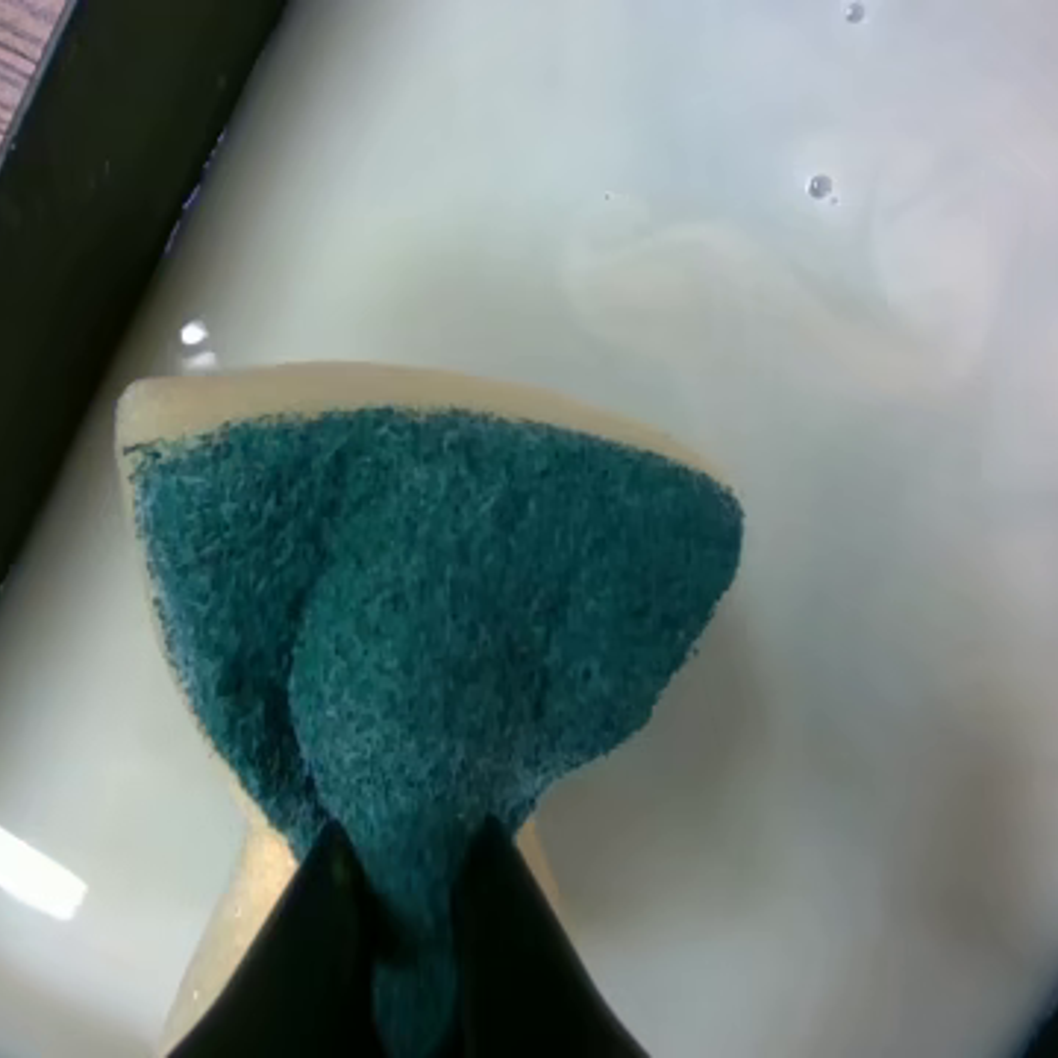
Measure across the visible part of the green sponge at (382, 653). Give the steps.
Physical span ≈ 5.1 cm
Edge pixels: (130, 493), (566, 771)
Span in the image = √((566 - 130)² + (771 - 493)²) = 517 px
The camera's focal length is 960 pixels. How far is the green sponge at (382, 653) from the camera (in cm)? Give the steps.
Distance from the camera = focal length × physical span / span in the image = 960 × 5.1 / 517 = 9.5 cm
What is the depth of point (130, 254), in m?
0.131
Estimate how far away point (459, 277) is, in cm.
13.9
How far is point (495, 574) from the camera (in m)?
0.090
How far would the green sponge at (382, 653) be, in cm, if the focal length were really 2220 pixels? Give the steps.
Distance from the camera = focal length × physical span / span in the image = 2220 × 5.1 / 517 = 21.9 cm
